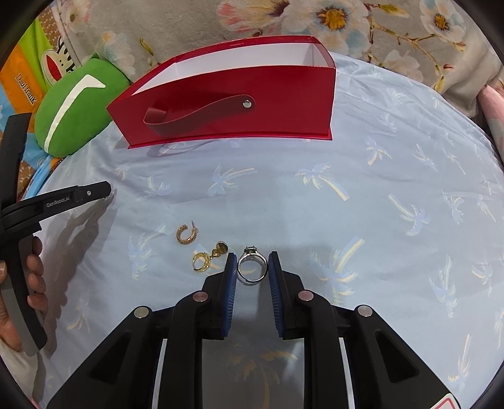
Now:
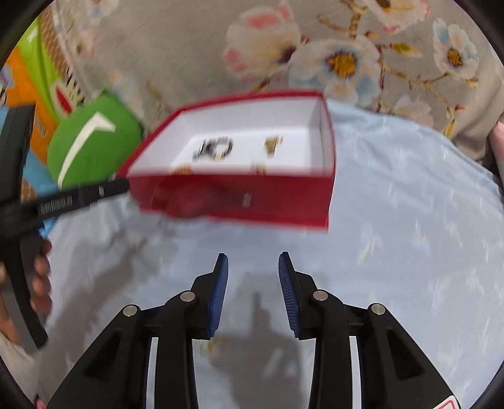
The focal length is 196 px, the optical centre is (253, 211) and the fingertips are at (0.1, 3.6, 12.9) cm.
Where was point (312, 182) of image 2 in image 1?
[313, 77]
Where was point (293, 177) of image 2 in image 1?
[295, 69]
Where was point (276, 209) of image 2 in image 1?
[277, 120]
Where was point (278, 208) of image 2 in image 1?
[279, 120]
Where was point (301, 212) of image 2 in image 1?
[303, 124]
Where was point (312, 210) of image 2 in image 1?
[314, 121]
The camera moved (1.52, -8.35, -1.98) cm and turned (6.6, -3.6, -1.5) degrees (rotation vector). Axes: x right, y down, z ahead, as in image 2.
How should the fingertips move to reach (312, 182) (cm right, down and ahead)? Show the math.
Same point in image 1: (313, 77)
Lens distortion: too large to triangulate
Estimated depth: about 18.2 cm
Right of the camera: about 5.7 cm
Down from the camera: about -2.8 cm
From the fingertips = (right, down, depth) - fingertips = (5.7, -2.8, 18.2) - (0.1, 3.6, 12.9) = (5.6, -6.4, 5.3) cm
Between the fingers? no
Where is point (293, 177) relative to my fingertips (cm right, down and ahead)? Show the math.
Same point in image 1: (295, 69)
Lens distortion: too large to triangulate
Estimated depth: about 18.2 cm
Right of the camera = (x - centre x) * depth / focal length = (293 - 253) * 18.2 / 196 = 3.7 cm
Down from the camera = (y - centre y) * depth / focal length = (177 - 211) * 18.2 / 196 = -3.2 cm
From the fingertips = (right, down, depth) - fingertips = (3.7, -3.2, 18.2) - (0.1, 3.6, 12.9) = (3.6, -6.8, 5.3) cm
Between the fingers? no
